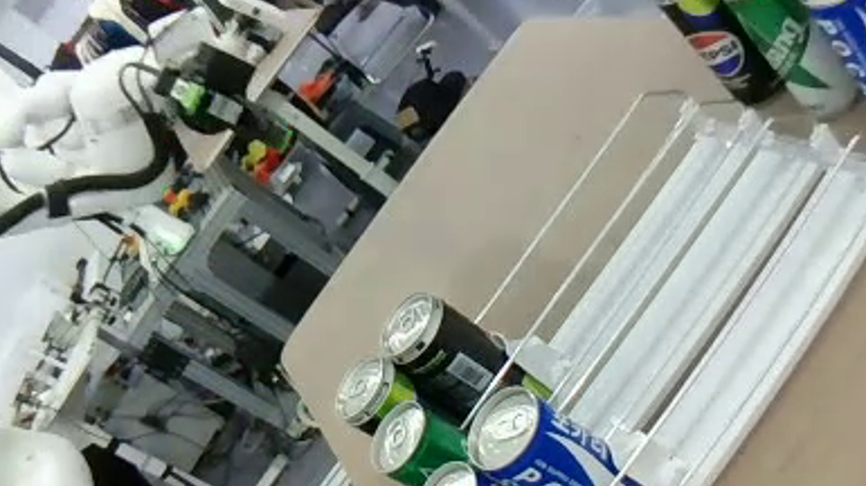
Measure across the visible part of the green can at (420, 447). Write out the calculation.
True size ~ 4.9 cm
Opposite edges: (399, 483), (438, 417)
Apparent size = sqrt((438 - 399)**2 + (483 - 417)**2) = 77 px
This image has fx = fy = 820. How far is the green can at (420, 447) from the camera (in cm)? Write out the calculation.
Depth = focal length * true size / apparent size = 820 * 4.9 / 77 = 52.2 cm
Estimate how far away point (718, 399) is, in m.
0.52
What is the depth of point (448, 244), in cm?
91.7
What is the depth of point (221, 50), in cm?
76.3
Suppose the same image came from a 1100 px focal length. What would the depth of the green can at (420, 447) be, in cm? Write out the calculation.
Depth = focal length * true size / apparent size = 1100 * 4.9 / 77 = 70.0 cm
